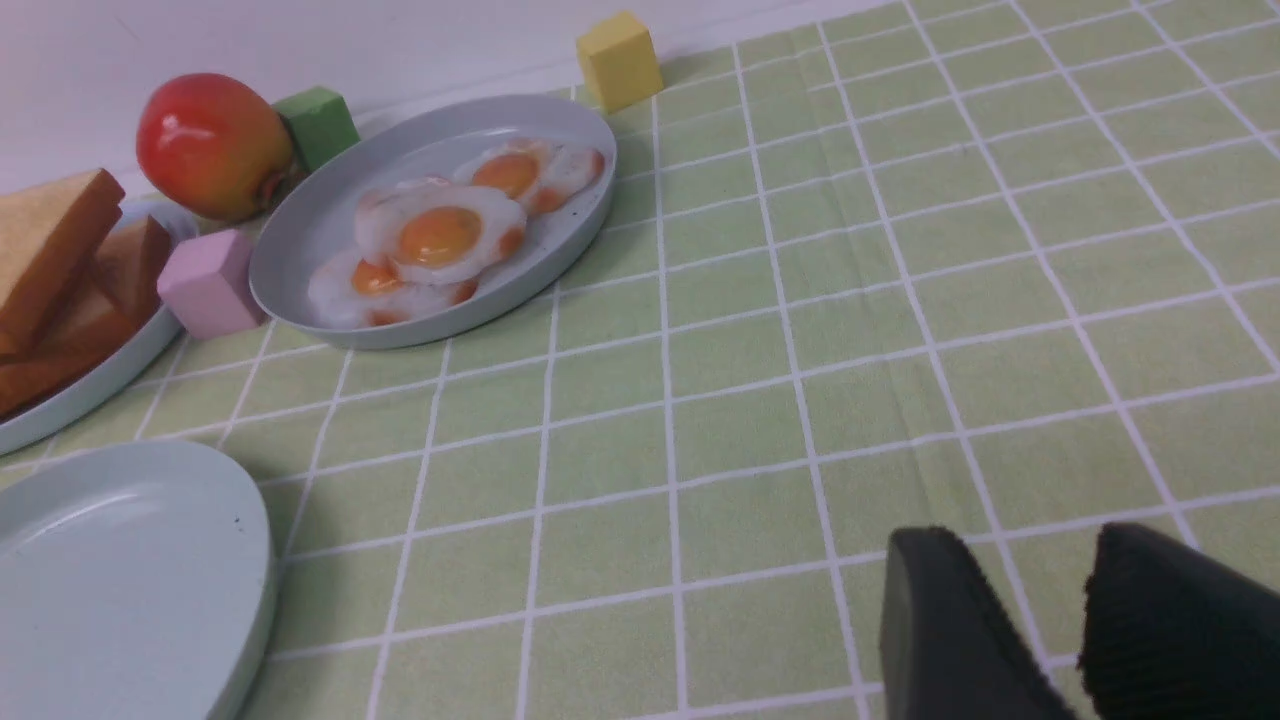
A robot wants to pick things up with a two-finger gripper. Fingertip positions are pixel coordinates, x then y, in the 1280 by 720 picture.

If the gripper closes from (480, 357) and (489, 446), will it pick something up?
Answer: No

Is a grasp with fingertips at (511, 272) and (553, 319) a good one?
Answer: Yes

